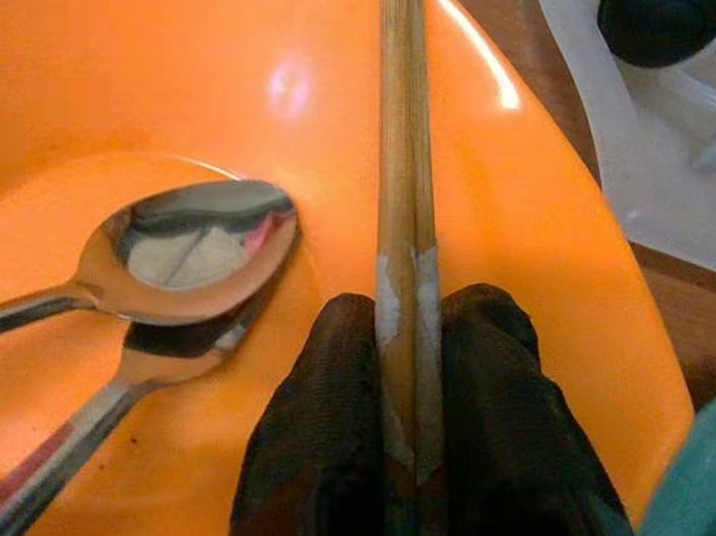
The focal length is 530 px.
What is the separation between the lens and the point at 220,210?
134 millimetres

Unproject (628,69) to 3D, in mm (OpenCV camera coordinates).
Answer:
(113, -83, 218)

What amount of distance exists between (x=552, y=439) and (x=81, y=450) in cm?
8.1

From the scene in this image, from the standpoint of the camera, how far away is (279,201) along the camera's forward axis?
5.48 inches

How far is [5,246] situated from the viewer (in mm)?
125

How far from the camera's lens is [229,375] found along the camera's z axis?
12.8 cm

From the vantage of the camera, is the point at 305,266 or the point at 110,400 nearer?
the point at 110,400

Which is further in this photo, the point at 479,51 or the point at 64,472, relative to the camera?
the point at 479,51

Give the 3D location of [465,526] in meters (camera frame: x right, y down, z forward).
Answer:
(0.013, 0.031, 0.062)

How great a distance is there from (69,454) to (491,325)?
3.00 inches

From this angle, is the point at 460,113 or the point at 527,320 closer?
the point at 527,320

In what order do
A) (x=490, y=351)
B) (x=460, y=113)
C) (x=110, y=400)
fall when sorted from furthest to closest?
(x=460, y=113)
(x=110, y=400)
(x=490, y=351)

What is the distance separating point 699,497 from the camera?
5.42 inches

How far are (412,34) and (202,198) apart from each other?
0.065 metres

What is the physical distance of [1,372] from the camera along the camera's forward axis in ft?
0.387

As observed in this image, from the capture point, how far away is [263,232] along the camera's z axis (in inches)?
5.27

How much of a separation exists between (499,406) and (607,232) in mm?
66

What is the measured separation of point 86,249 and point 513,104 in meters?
0.105

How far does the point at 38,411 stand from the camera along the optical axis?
117mm

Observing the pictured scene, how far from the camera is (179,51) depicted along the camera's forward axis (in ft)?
0.438

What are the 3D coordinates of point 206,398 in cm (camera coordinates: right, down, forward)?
(-3.6, 3.1, 12.5)

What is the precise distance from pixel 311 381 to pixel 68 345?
0.082 meters

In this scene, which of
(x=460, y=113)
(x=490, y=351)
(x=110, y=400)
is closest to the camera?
(x=490, y=351)
